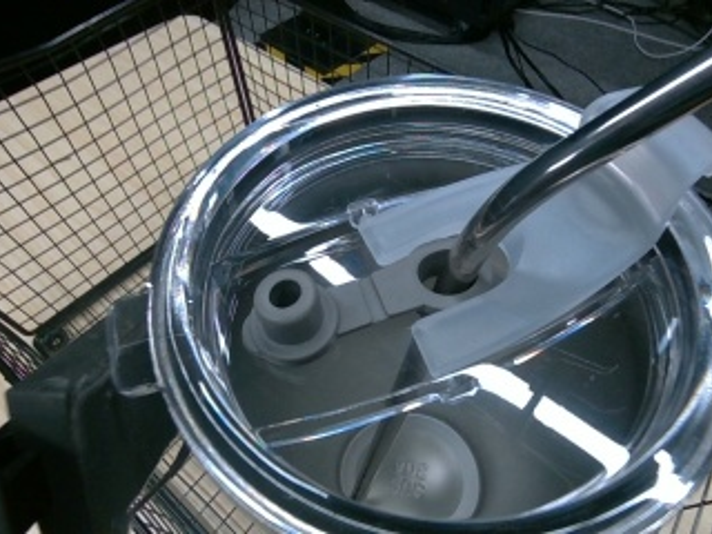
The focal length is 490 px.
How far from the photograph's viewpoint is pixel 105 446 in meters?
0.06

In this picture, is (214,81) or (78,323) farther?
(214,81)

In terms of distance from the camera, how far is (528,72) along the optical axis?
1486 mm

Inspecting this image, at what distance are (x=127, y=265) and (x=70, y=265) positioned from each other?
45mm

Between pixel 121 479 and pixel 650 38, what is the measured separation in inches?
78.50

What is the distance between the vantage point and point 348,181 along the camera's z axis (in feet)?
0.34

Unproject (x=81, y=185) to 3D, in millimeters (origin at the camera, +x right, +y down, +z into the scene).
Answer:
(-220, -65, 400)

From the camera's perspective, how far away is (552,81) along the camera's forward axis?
145.4 cm

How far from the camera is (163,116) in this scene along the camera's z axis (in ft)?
1.47

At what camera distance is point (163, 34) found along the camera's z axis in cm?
52.9

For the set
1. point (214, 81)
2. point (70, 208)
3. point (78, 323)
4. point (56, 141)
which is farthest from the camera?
point (214, 81)

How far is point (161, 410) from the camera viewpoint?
0.07m

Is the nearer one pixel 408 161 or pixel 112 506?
pixel 112 506

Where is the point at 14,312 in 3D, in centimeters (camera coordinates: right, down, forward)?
(-22.7, 3.0, 33.4)

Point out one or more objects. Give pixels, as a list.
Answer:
- clear plastic lid (448, 334)

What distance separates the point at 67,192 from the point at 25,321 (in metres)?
0.12

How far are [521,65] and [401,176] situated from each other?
1.62 metres

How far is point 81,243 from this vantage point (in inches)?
14.43
